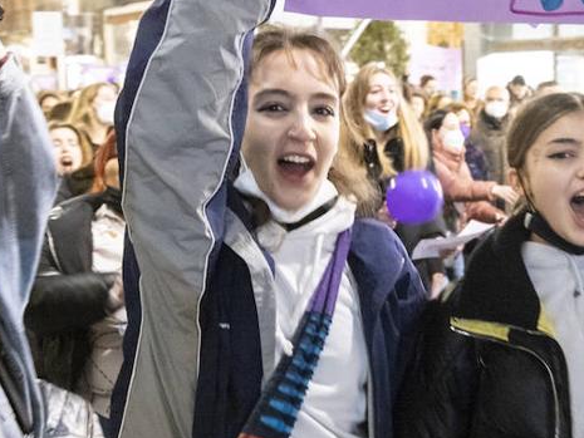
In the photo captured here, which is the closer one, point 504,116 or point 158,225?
point 158,225

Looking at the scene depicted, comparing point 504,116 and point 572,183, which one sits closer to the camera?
point 572,183

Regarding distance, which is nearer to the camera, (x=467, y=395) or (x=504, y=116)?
(x=467, y=395)

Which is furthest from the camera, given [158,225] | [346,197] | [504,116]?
[504,116]

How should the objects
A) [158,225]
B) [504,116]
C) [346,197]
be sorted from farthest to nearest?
[504,116] → [346,197] → [158,225]

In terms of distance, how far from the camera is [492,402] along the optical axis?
80.5 inches

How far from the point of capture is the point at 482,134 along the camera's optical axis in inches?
451

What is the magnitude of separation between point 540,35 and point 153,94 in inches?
874

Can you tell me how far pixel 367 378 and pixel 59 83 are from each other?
19.7 m

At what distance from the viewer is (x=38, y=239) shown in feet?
8.03

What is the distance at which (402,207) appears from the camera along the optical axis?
563 cm

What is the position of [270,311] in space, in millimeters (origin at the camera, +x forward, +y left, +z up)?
(1832, 36, -162)

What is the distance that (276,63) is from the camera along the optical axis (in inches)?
75.0

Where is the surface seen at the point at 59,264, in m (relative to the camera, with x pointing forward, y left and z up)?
(3.91, 0.84, -0.17)

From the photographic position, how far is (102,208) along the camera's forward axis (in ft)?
13.6

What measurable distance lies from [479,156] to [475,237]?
20.7ft

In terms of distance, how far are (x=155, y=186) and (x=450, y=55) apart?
1225cm

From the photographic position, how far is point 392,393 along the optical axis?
2.05m

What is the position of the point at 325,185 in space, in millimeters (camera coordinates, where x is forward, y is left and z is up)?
(2026, -67, 66)

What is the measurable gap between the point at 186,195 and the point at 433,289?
14.7 feet

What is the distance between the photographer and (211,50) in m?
1.70

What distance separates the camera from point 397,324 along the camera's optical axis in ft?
6.75
